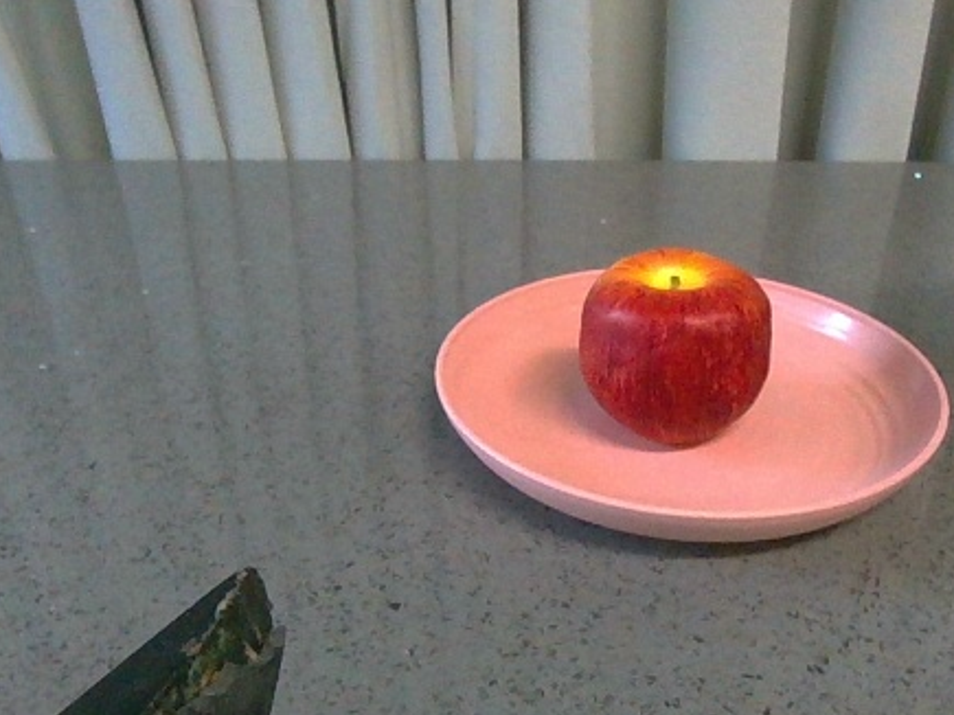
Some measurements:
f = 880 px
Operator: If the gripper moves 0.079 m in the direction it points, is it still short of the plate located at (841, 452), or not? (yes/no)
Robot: yes
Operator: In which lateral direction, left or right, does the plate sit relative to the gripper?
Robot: right
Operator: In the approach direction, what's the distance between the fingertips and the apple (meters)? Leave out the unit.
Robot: 0.189
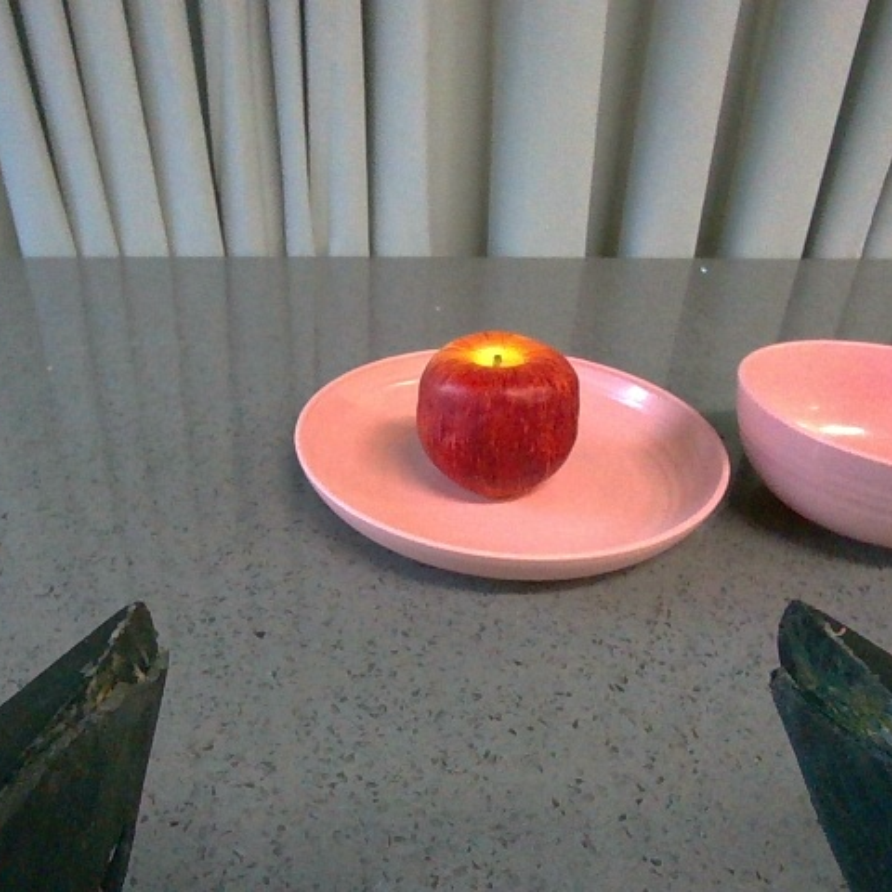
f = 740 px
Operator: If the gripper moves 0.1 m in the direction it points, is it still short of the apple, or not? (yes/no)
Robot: yes
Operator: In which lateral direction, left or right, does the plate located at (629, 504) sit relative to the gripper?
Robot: right
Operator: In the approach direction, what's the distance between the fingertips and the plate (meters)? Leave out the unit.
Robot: 0.199
